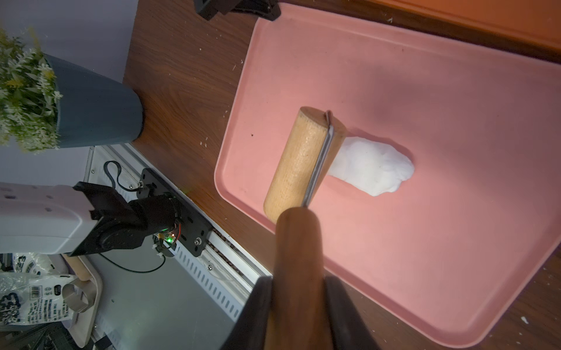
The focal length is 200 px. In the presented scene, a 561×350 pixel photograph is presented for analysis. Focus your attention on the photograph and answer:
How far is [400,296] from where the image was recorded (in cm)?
24.0

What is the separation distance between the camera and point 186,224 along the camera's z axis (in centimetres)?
37.3

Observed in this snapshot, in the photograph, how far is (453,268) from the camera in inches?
8.51

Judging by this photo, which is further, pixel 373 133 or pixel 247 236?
pixel 247 236

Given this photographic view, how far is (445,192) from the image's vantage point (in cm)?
21.4

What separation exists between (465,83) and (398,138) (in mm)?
77

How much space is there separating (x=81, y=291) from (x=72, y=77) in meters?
0.497

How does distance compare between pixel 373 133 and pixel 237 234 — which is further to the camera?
pixel 237 234

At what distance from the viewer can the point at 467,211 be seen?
208mm

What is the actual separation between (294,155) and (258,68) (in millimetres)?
227

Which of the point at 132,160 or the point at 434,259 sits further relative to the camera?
the point at 132,160

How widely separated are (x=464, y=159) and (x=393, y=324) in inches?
7.88

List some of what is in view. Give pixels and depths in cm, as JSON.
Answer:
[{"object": "dough", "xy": [370, 165], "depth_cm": 23.5}]

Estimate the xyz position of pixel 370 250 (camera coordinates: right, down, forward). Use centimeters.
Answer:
(10.7, 8.8, 25.0)

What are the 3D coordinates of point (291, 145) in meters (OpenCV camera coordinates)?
(0.004, -0.018, 0.123)

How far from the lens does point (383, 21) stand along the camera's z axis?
228mm

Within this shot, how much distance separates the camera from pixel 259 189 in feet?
1.019

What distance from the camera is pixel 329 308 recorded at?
0.217 feet
